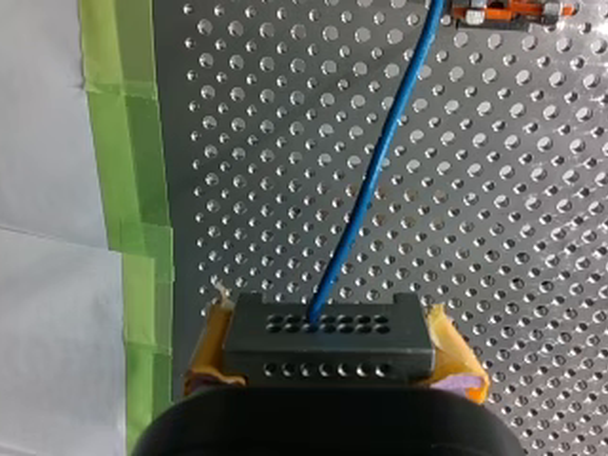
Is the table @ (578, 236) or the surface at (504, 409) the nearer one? table @ (578, 236)
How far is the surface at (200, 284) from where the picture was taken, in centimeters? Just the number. 44.1
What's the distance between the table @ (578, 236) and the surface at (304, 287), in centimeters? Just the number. 19.4
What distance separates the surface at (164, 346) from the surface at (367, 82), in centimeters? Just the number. 26.5
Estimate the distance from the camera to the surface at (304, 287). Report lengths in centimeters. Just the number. 42.9
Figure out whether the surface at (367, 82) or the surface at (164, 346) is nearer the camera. surface at (367, 82)
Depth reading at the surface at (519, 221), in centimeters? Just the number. 38.5
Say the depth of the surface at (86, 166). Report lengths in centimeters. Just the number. 41.9
